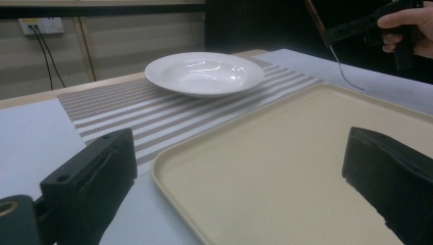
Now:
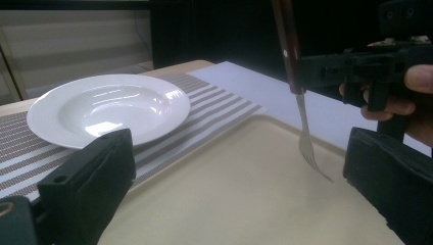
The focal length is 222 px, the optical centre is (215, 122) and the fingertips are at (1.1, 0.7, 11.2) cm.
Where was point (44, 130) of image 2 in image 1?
[160, 81]
